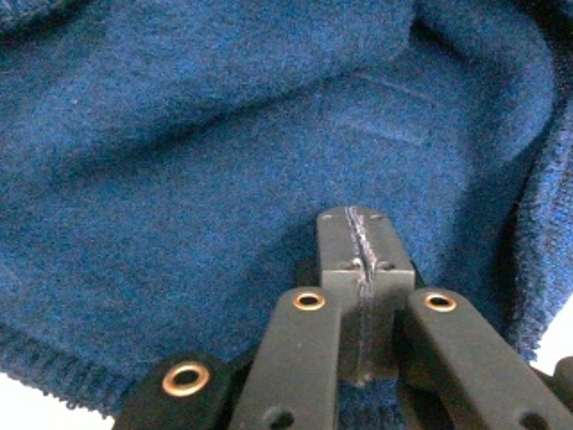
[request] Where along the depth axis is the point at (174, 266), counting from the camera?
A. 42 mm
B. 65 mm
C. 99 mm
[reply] C
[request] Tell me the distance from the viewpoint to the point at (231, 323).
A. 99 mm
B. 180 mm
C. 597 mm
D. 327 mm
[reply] A
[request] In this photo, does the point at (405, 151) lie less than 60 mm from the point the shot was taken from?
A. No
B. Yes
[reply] A
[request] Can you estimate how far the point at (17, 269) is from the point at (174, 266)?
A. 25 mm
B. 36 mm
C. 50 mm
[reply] B
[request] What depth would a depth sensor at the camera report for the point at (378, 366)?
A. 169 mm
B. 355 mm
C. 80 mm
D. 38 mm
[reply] C
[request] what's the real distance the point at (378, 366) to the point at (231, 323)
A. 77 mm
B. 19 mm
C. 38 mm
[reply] C
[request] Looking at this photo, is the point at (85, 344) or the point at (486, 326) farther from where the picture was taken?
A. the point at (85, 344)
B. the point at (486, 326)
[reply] A
